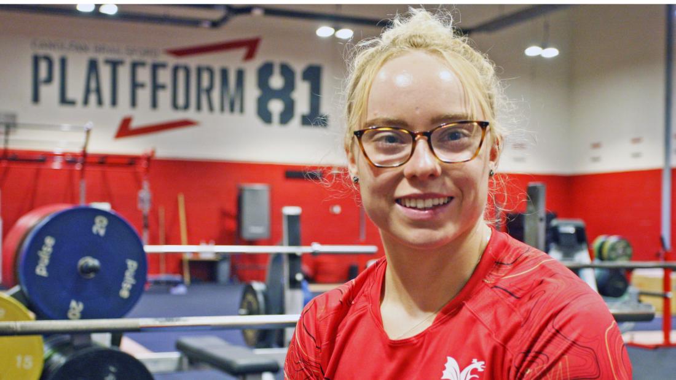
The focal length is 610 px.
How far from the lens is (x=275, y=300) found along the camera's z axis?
469 cm

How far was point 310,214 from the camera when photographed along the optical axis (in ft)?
34.7

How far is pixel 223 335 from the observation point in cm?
578

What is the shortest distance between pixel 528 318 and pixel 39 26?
10.2 meters

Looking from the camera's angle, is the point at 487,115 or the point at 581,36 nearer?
the point at 487,115

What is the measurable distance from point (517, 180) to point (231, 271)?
9.09 meters

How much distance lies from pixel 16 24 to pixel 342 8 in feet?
16.9

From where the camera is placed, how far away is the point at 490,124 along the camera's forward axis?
100cm

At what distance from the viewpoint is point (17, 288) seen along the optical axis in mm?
2922

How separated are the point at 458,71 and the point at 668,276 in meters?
5.31

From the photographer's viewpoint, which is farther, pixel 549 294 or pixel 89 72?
pixel 89 72

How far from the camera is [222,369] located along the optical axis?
2848 millimetres

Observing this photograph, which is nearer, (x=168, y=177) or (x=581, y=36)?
(x=168, y=177)

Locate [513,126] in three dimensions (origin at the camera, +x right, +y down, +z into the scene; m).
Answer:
(0.34, -0.12, 1.20)

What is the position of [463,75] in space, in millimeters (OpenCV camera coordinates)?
(198, -182, 972)

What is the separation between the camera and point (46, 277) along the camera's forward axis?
9.40 ft

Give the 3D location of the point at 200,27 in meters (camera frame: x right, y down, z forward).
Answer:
(-2.29, -2.69, 10.19)

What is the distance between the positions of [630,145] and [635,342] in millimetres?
5497

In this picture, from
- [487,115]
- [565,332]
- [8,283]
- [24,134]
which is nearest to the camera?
[565,332]

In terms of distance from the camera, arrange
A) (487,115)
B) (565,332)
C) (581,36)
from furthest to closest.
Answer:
1. (581,36)
2. (487,115)
3. (565,332)

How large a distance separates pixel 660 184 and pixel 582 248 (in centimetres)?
473

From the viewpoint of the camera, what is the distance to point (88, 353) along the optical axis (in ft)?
8.43

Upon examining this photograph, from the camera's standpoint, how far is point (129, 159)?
375 inches
